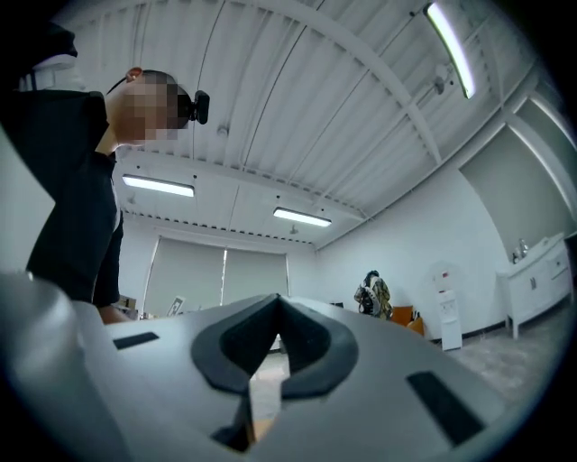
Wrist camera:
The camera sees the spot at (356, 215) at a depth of 8.8 feet.
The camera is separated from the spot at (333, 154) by 5.4 feet.
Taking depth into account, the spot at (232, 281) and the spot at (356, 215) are 10.7 feet apart.
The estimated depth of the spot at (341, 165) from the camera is 6.0 feet.
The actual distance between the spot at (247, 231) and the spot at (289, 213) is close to 5.4 feet.
